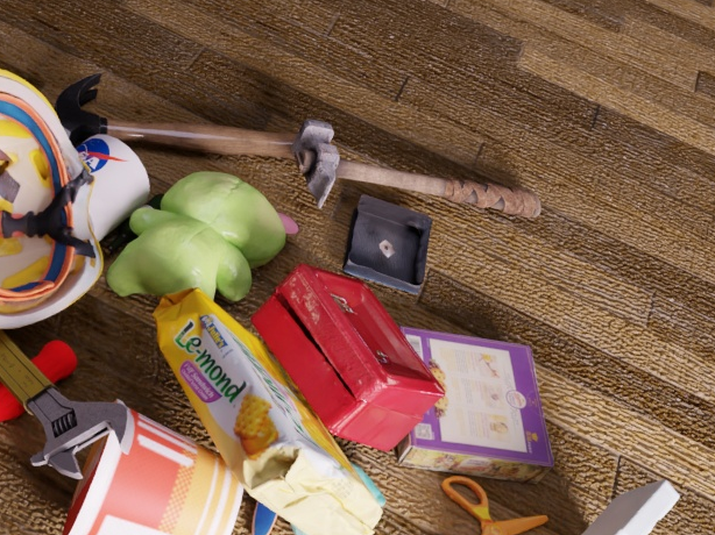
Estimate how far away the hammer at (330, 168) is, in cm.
124.5
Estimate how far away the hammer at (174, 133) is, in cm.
124.6
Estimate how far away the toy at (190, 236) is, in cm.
110.8
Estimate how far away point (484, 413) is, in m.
1.052
